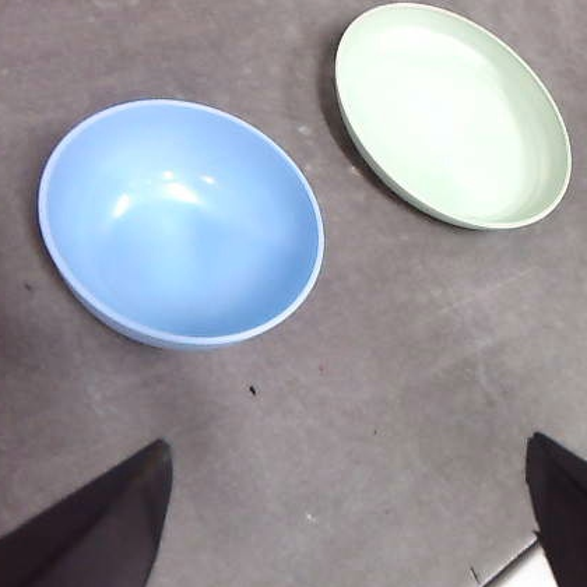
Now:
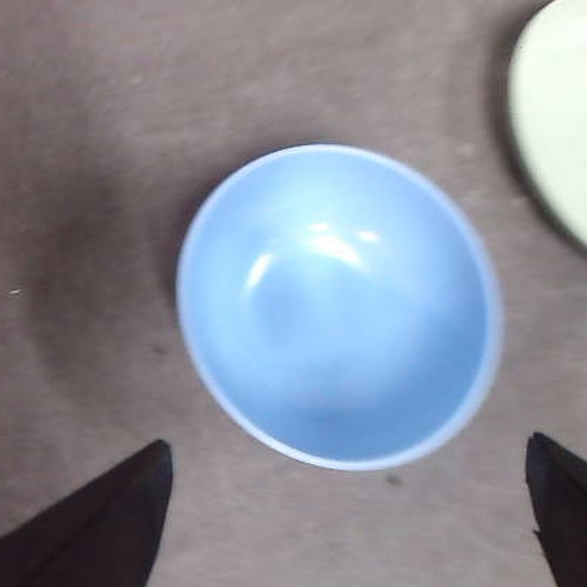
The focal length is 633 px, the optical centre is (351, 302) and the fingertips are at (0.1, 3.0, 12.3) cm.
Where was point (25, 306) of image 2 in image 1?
out of view
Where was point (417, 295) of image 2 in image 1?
[257, 230]
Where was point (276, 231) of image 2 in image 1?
[129, 177]
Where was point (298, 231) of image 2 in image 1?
[149, 178]
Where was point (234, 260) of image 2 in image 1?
[92, 199]
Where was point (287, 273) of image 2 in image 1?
[141, 213]
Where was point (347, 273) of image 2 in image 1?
[195, 214]
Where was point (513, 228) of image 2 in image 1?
[349, 190]
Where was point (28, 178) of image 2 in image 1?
out of view
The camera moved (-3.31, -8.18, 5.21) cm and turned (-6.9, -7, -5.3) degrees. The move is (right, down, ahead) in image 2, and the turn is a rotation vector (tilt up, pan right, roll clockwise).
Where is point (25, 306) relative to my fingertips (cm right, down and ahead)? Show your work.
Match in image 1: out of view, so can't triangulate
Depth by eye: about 27.1 cm
Right of the camera: about -13.8 cm
Down from the camera: about 0.2 cm
From the fingertips = (right, down, depth) - fingertips = (-13.8, 0.2, 27.1) - (0.1, 3.0, 12.3) = (-13.9, -2.8, 14.8) cm
Is that point where the fingertips would close? no
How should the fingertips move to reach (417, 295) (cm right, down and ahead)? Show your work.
Match in image 1: (257, 230)
Lens distortion: small
With the camera's turn undone = (257, 230) rotated by (6.9, 7, 5.3) degrees = (344, 148)
Parallax in y = 148 - 295 = -147 px
Pixels from centre = 148 - 302 = -154 px
Depth = (focal length * move down - pixels from centre * move ahead) / parallax = (633 * (-8.18) - (-154) * 5.21) / (-147) = (-5177.94 - (-802.34)) / (-147) = -4375.6 / (-147) = 29.8 cm
Right of the camera = (x - centre x) * depth / focal length = (417 - 351) * 29.8 / 633 = 3.1 cm
Down from the camera = (y - centre y) * depth / focal length = (295 - 302) * 29.8 / 633 = -0.3 cm
From the fingertips = (right, down, depth) - fingertips = (3.1, -0.3, 29.8) - (0.1, 3.0, 12.3) = (3.0, -3.3, 17.5) cm
Is that point where the fingertips would close? no
